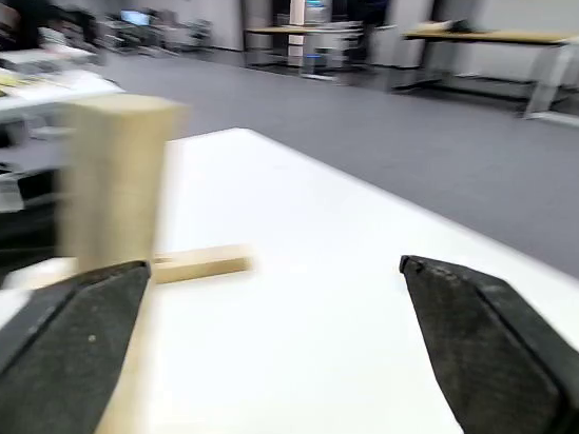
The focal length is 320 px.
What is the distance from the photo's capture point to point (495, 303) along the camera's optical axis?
6.5 cm

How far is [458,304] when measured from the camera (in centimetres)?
7.3

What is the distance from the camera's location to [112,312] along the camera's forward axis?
76mm

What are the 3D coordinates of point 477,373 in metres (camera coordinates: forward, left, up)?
(0.065, -0.039, -0.032)

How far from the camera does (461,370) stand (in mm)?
70

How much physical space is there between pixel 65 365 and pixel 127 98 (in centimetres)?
9.7

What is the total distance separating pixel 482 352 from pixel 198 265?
322 millimetres

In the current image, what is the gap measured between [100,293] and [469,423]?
87 mm

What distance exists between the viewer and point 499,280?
0.236ft

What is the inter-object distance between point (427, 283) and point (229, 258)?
11.42 inches

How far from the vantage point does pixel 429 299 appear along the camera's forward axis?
86 mm

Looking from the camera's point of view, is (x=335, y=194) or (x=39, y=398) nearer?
(x=39, y=398)

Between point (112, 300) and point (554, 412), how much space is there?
90 mm

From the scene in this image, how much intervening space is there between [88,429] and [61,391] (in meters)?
0.015

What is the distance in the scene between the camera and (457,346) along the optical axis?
7.2 cm

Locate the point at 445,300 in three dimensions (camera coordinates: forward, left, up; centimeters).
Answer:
(7.8, -3.8, -2.1)

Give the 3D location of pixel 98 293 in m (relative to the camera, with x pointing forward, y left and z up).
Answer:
(0.071, 0.043, -0.017)

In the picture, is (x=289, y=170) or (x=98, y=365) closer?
(x=98, y=365)

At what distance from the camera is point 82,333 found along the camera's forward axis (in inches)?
2.56

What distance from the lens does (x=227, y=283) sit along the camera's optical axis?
1.120 feet

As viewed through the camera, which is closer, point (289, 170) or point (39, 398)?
point (39, 398)
